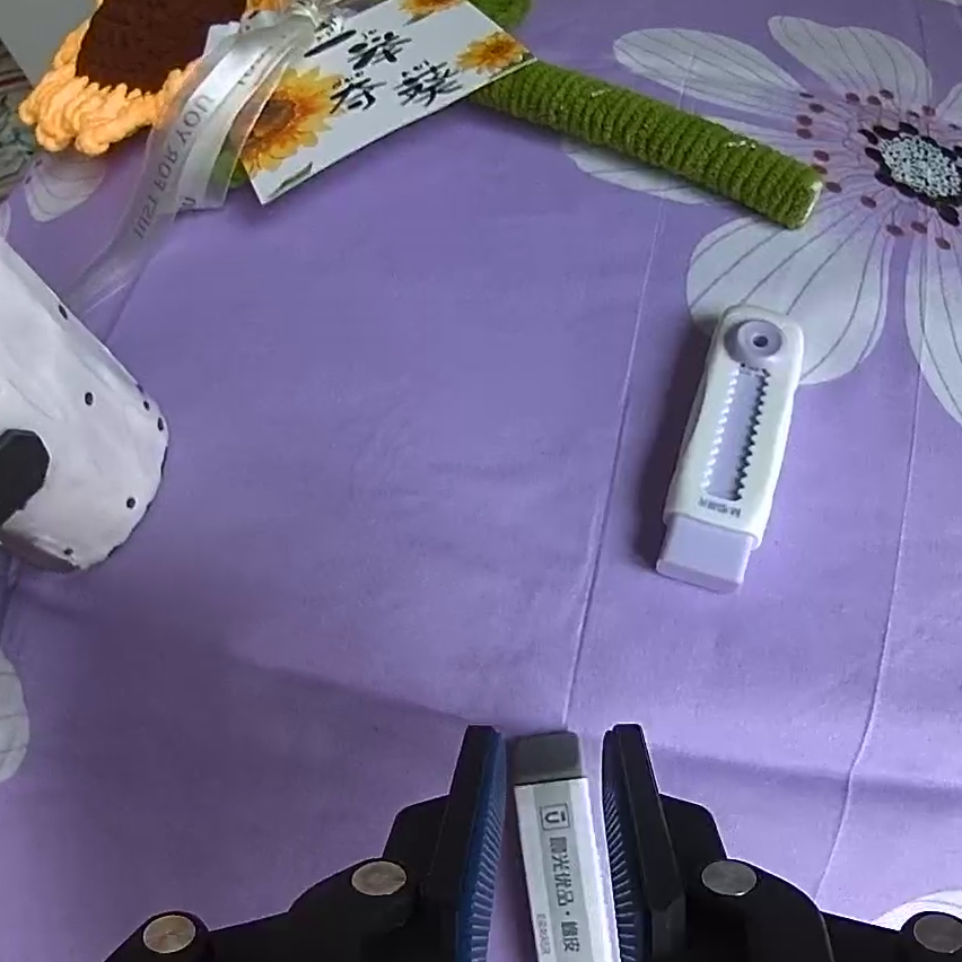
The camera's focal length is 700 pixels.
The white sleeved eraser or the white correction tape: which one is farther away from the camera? The white correction tape.
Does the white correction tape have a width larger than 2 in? No.
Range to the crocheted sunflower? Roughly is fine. Roughly 8 in.
